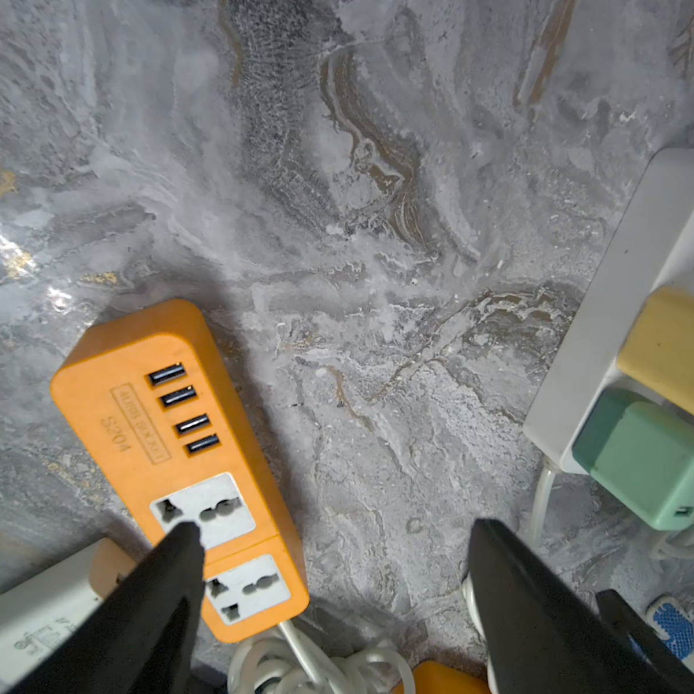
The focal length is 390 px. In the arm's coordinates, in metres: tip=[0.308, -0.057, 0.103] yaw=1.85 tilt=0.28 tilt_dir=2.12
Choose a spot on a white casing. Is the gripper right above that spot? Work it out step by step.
White casing: pixel (38, 613)
Going straight down, the gripper lands at: (285, 362)
Offset right in the image ≈ -0.116 m
Offset up in the image ≈ -0.089 m
Image right, in the arm's axes = (cos(yaw), sin(yaw)) = (cos(1.85), sin(1.85)) = (-0.276, 0.961)
Image up, in the arm's axes = (-sin(yaw), cos(yaw)) = (-0.961, -0.276)
Move = offset right * image right + offset up * image up = -0.116 * (-0.276, 0.961) + (-0.089) * (-0.961, -0.276) = (0.118, -0.087) m
Target = tip + move = (0.308, -0.057) + (0.118, -0.087) = (0.426, -0.144) m
Length of the move = sqrt(0.118^2 + (-0.087)^2) = 0.147 m
Lined up (within 0.02 m)? 0.147 >= 0.02, so no
